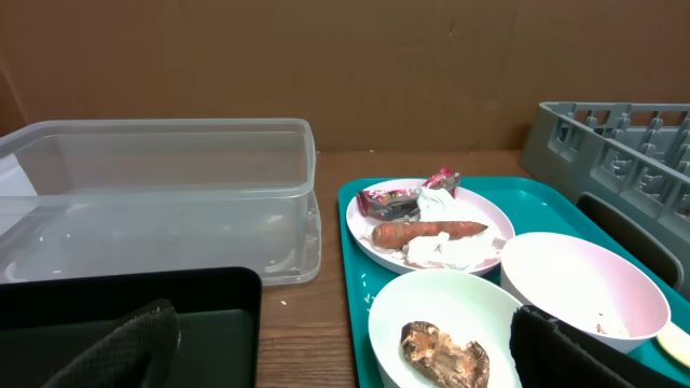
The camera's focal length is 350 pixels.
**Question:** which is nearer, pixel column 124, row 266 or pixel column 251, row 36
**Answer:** pixel column 124, row 266

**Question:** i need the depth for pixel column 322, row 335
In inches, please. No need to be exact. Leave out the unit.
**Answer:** 11

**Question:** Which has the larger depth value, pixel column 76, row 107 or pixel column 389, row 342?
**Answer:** pixel column 76, row 107

